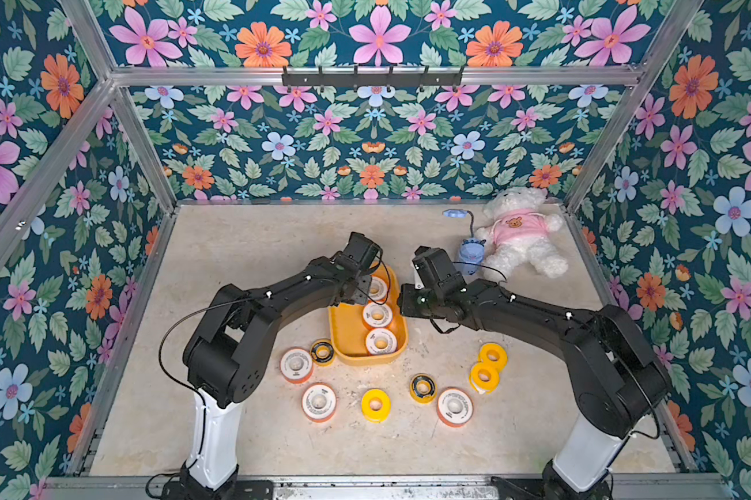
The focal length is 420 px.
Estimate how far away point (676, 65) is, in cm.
88.1
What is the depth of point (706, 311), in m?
0.816
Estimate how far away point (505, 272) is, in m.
1.001
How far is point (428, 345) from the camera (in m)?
0.950
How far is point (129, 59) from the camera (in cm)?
92.9
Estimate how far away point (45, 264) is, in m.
0.792
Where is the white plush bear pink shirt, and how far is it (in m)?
(518, 229), 1.059 m
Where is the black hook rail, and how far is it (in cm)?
(319, 80), 93.7 cm
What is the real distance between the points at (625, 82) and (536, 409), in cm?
75.0
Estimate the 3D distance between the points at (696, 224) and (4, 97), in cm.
127.4
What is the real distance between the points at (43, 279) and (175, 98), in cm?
49.3
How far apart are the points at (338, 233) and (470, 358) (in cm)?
46.7
